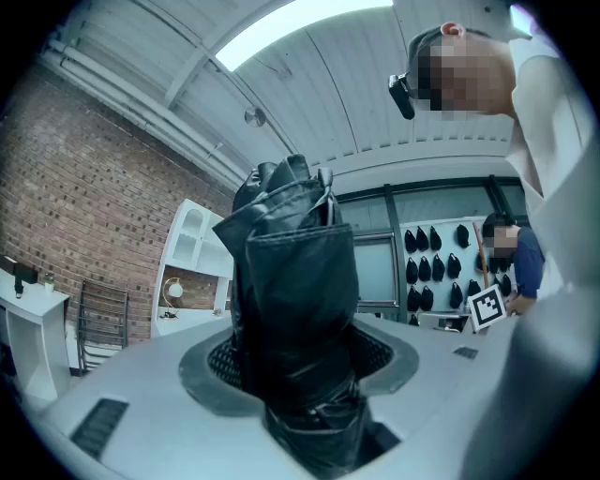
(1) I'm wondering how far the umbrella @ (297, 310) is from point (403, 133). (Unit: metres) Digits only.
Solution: 2.26
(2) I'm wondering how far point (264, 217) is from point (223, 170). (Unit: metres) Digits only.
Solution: 2.07
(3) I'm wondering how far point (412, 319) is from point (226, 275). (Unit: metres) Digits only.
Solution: 2.23
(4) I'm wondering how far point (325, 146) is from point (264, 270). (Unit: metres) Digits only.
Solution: 2.11
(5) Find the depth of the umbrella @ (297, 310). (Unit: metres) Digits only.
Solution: 0.08
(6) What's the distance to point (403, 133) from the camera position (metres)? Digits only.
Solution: 1.29
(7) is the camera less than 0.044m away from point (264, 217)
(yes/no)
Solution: No.
